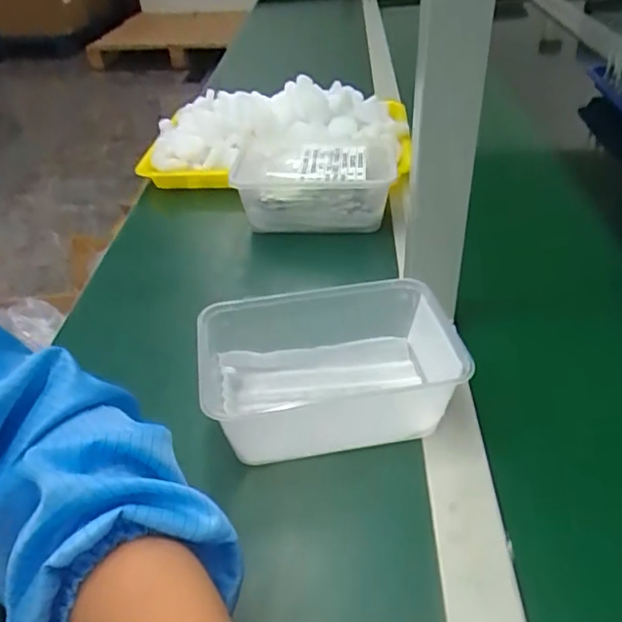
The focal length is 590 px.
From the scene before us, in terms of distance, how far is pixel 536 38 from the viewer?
1.73 meters

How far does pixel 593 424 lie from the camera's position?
0.52m

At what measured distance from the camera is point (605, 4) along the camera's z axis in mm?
1786

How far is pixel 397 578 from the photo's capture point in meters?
0.35

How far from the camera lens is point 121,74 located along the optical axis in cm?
259.5

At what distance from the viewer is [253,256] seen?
0.65m

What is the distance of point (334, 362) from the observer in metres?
0.45

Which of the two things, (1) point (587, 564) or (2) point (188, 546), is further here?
(1) point (587, 564)

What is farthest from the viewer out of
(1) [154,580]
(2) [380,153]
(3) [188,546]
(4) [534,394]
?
(2) [380,153]

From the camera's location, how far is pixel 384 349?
453 millimetres

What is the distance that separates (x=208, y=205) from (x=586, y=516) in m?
0.51

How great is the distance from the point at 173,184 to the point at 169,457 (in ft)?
1.51

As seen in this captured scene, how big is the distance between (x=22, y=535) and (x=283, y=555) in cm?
17.2

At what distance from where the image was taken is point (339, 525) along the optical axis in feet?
1.22

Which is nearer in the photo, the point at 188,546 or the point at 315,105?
the point at 188,546

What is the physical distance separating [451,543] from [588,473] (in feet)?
0.90

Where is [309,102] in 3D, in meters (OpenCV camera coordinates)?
(-0.001, -0.247, 0.697)

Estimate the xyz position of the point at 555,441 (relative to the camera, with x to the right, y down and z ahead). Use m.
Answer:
(0.222, 0.119, 0.533)

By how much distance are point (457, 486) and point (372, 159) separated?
1.454 ft

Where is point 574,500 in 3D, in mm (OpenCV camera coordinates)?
(252, 181, 562)

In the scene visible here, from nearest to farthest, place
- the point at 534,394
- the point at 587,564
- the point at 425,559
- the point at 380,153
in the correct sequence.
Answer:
1. the point at 425,559
2. the point at 534,394
3. the point at 587,564
4. the point at 380,153

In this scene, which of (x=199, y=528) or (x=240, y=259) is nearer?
(x=199, y=528)

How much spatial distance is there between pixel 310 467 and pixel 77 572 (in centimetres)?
17.4
